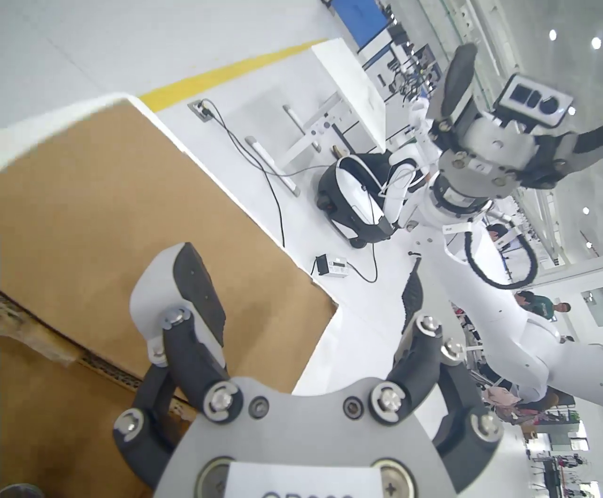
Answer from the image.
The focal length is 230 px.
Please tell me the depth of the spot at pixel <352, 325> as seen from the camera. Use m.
approx. 1.60 m
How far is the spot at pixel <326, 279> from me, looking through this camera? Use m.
approx. 1.54 m
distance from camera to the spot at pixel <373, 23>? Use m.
approx. 4.80 m
